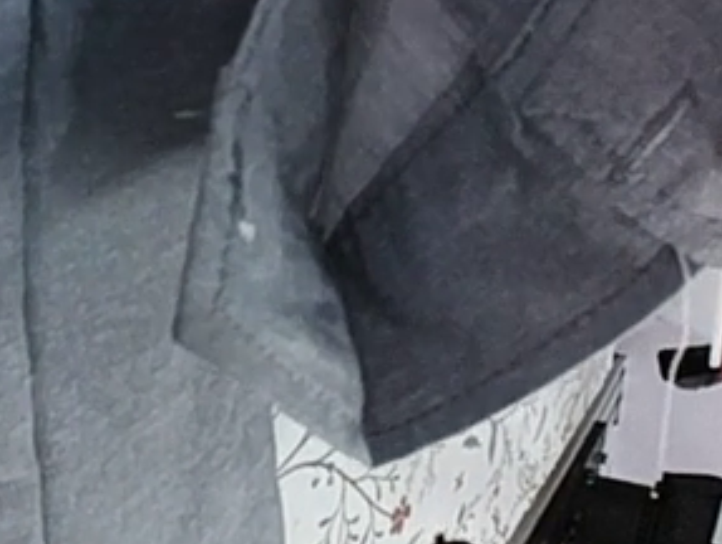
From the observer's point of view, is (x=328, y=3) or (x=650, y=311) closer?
(x=650, y=311)

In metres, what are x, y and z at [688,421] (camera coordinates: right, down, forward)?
(0.329, 0.155, 0.818)

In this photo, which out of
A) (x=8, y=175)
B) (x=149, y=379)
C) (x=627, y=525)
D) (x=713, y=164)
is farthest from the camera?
(x=627, y=525)

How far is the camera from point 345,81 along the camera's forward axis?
155 mm

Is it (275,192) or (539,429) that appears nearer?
(275,192)

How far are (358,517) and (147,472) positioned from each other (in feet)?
0.43

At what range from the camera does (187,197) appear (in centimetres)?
18.2

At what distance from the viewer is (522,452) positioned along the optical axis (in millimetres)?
507

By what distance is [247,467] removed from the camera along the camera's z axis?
0.22 metres

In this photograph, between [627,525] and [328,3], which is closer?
[328,3]

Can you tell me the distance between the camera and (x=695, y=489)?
607 millimetres

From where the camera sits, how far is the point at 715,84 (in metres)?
0.11

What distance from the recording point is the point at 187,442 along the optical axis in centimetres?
19.8

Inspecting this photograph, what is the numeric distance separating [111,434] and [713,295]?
1.097 feet

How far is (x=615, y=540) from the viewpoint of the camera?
2.080ft

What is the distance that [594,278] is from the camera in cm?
13.3

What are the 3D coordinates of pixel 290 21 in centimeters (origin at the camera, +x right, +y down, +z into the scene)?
(-1.2, -4.4, 14.6)

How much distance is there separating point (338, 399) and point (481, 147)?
1.86 inches

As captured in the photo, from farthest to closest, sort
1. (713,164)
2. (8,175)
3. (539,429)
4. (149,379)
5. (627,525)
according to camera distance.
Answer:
1. (627,525)
2. (539,429)
3. (149,379)
4. (8,175)
5. (713,164)

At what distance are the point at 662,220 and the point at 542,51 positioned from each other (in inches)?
1.21

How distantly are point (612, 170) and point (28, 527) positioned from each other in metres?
0.12

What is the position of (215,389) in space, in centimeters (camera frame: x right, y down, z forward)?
(-3.5, 2.9, 20.4)
